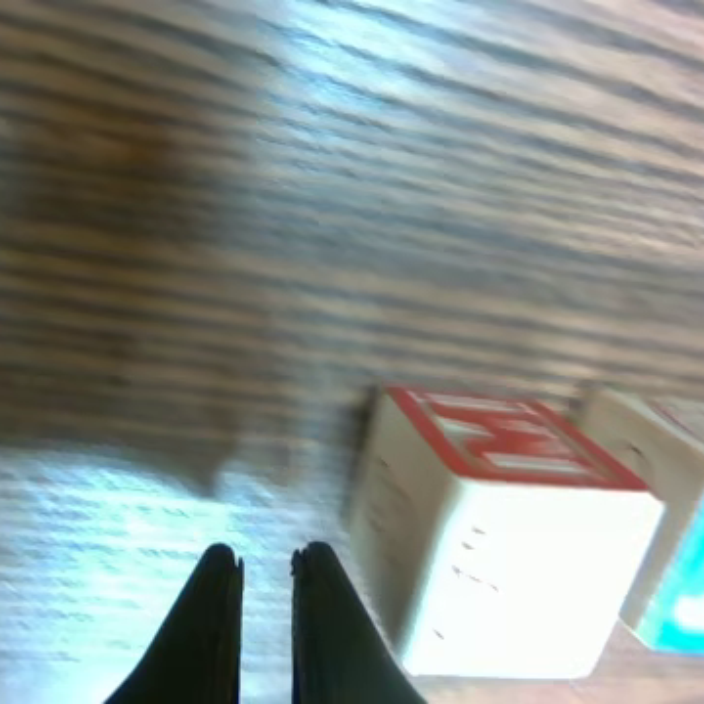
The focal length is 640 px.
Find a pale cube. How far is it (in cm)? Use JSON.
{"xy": [501, 570], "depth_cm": 8.2}
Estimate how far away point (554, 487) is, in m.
0.079
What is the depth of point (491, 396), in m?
0.109
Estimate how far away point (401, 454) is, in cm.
9.5
